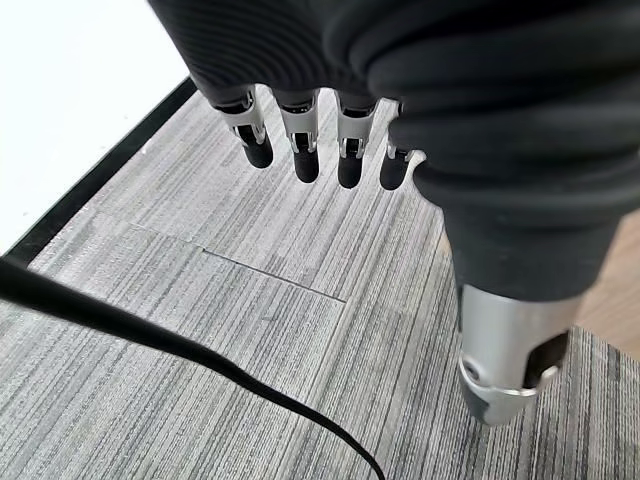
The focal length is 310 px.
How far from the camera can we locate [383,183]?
0.570 feet

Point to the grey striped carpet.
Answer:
(199, 329)

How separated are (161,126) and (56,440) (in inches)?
28.88

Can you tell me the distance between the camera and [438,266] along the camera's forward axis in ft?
1.83

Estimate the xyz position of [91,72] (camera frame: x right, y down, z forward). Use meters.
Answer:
(-0.508, -0.398, 0.675)

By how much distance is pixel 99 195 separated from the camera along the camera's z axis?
0.72m

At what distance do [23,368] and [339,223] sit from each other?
606 millimetres

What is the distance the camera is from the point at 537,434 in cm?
42.1

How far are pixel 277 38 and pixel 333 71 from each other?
0.01 metres

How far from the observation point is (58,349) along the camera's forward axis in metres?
0.54

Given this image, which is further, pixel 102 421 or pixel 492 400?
pixel 102 421

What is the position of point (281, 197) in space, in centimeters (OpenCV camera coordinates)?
(-9.8, -12.8, 67.3)

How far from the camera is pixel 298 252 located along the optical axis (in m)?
0.60

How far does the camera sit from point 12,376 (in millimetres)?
521

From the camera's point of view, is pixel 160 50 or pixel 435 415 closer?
pixel 435 415

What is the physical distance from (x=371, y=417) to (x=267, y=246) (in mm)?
348

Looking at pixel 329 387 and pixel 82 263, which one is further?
pixel 82 263

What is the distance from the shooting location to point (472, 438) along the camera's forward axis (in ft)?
1.39
